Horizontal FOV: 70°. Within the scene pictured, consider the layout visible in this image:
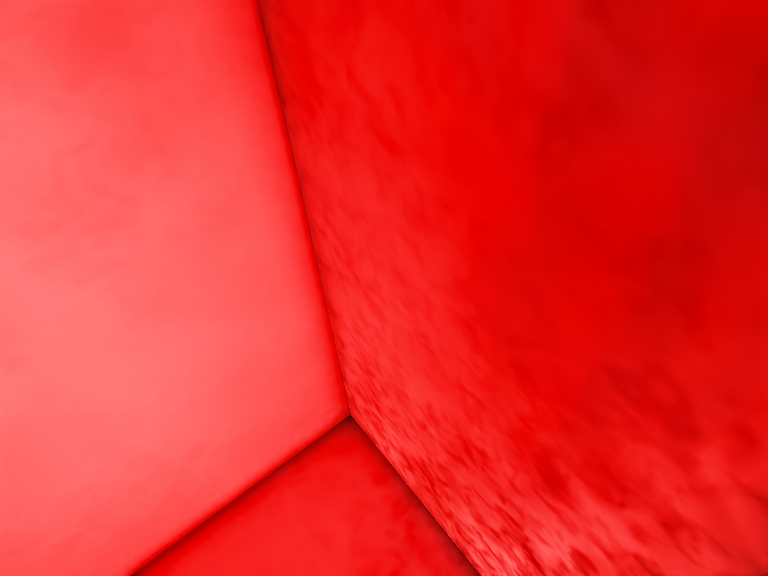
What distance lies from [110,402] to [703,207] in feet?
1.618

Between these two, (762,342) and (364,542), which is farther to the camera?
(364,542)

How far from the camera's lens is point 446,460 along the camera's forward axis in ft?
1.814

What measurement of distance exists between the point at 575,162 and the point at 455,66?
68 millimetres

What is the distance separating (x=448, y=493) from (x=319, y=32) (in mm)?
497

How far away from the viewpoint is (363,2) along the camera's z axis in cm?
26.1

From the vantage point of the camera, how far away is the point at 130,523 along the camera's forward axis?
64.3cm

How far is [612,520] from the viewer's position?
33.2cm

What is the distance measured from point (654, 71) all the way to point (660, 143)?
2.3 centimetres

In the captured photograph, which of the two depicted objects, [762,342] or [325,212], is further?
[325,212]

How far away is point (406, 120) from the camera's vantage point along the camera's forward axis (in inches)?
11.22

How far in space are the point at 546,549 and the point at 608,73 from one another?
1.323 feet

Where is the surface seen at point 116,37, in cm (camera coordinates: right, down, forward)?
(-15.4, -14.4, 31.4)

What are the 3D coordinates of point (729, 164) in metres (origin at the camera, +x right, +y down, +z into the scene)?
(0.101, -0.036, 0.159)

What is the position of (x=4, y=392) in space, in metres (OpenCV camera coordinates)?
(-0.289, 0.080, 0.417)

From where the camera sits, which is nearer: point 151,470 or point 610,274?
point 610,274

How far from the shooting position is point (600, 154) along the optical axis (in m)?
0.195

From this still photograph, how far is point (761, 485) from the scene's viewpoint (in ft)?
0.709

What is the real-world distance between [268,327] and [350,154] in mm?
270

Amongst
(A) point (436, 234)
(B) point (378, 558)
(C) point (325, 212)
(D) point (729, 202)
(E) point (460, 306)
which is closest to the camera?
(D) point (729, 202)

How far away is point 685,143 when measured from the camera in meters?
0.167

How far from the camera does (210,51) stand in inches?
13.90

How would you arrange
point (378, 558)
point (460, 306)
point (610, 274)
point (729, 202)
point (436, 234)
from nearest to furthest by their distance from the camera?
point (729, 202) < point (610, 274) < point (436, 234) < point (460, 306) < point (378, 558)
